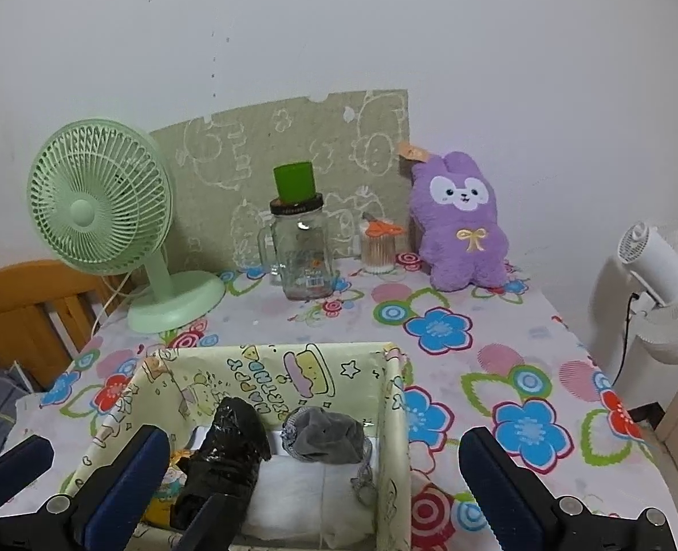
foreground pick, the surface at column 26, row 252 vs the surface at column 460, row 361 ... surface at column 460, row 361
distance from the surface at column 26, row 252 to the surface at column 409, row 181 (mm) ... 834
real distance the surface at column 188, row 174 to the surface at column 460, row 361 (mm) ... 511
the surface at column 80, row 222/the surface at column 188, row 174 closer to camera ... surface at column 80, row 222
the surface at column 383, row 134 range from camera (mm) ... 538
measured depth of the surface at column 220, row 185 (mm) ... 567
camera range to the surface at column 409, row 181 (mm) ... 571
